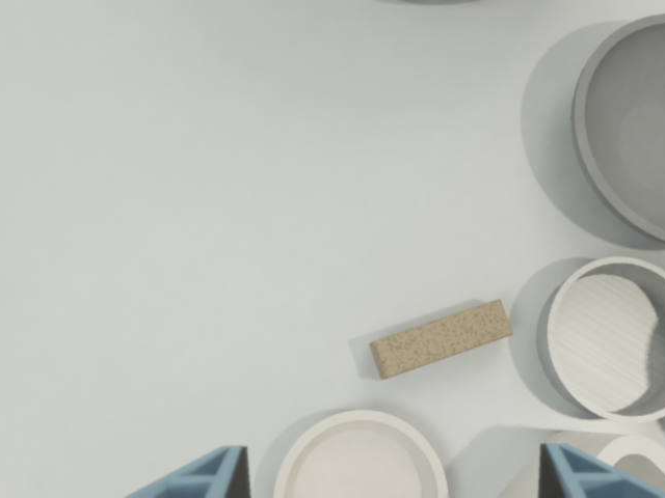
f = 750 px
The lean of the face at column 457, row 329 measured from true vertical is 90 degrees.
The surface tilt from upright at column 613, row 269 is 7 degrees.
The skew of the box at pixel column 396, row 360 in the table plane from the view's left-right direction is 18 degrees.
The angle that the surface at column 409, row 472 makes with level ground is 0 degrees.
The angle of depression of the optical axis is 77 degrees.
